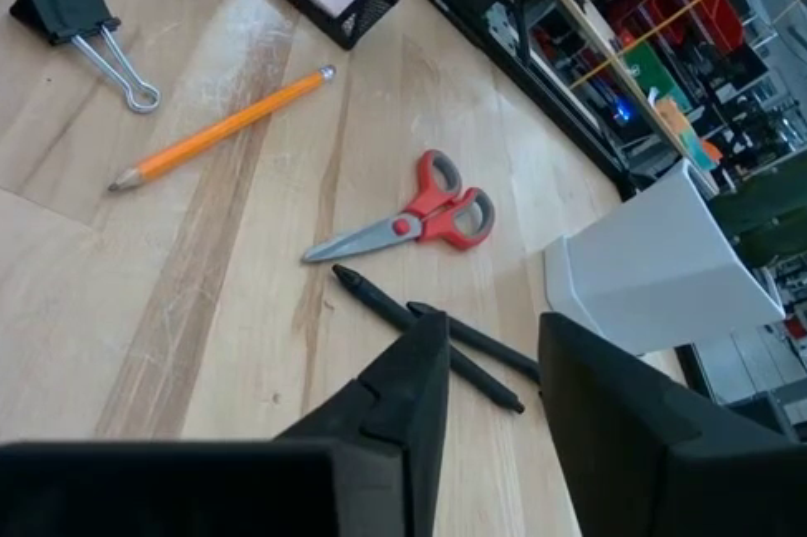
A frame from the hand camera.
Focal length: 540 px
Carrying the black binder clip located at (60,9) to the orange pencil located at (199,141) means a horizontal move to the right in the frame.
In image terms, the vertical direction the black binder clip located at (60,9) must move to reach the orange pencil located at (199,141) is down.
